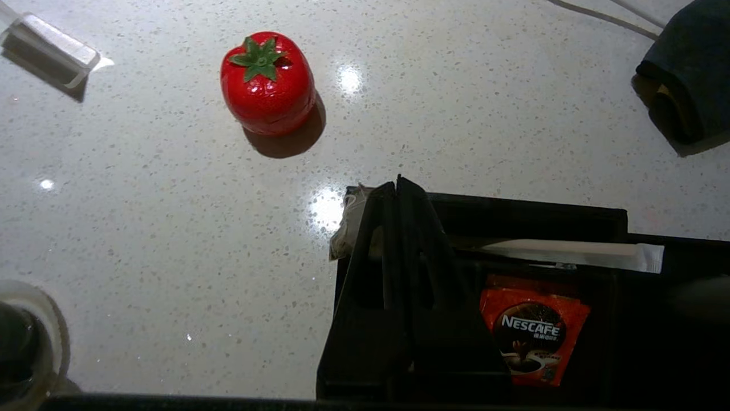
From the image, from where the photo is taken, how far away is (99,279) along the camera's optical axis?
12.03 inches

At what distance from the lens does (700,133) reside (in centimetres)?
29.1

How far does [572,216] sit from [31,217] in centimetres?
42.8

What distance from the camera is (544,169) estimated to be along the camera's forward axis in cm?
31.4

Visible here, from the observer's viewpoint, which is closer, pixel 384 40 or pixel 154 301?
pixel 154 301

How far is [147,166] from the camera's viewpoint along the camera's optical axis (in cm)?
33.0

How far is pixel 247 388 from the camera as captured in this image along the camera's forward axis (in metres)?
0.28

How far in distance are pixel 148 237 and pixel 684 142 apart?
46.3 cm

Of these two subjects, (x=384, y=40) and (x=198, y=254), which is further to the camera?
(x=384, y=40)

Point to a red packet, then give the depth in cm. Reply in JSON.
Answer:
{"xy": [534, 331], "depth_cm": 23.3}

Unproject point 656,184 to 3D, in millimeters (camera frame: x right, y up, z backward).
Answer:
(247, 22, -309)

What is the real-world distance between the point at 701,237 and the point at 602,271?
6.56 inches

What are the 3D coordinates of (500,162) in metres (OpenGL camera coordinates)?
(0.116, 0.040, -0.317)

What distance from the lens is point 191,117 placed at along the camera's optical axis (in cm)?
34.0

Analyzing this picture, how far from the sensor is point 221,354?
28.6 centimetres

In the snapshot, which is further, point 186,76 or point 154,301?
point 186,76

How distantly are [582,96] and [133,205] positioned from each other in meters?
0.41

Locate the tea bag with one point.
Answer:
(347, 222)

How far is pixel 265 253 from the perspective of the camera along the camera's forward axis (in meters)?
0.30
